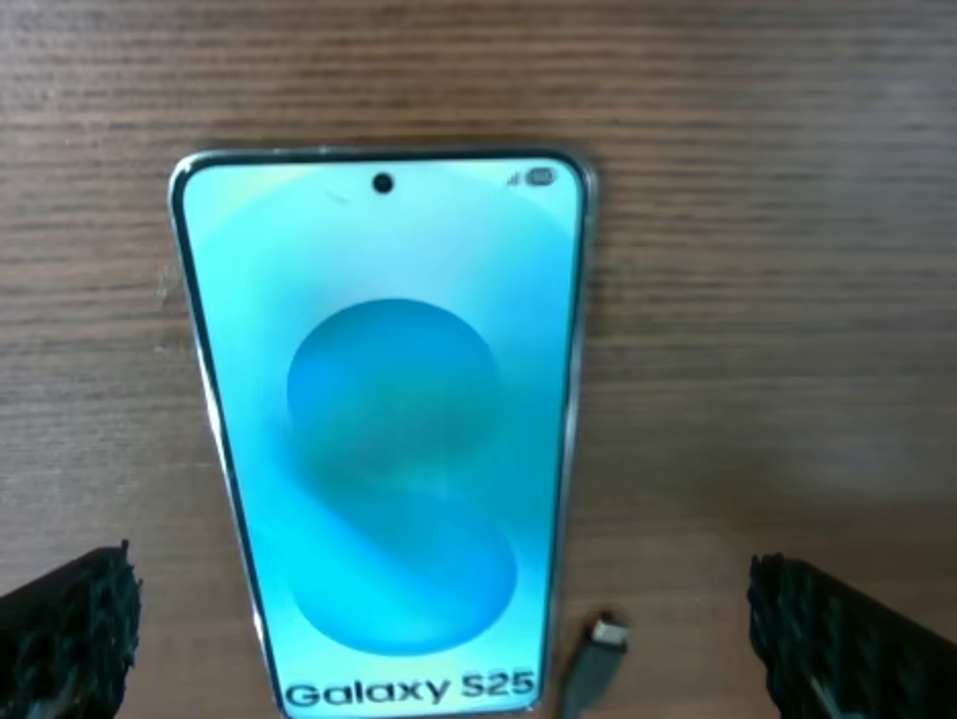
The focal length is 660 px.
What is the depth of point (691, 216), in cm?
12.6
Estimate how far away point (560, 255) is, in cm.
11.8
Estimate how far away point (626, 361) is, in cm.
13.9
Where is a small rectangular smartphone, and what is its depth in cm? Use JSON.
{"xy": [381, 263], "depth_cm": 11.6}
